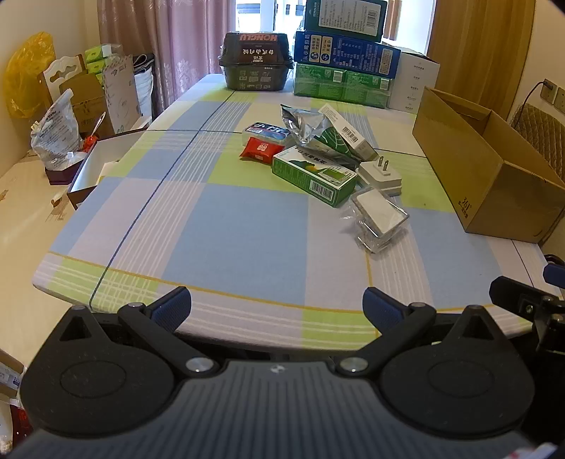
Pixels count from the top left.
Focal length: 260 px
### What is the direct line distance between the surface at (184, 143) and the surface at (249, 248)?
Roughly 284 mm

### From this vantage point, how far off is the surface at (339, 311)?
Roughly 242 mm

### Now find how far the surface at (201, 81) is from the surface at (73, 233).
Roughly 654 mm

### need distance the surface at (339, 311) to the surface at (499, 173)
Roughly 277 mm

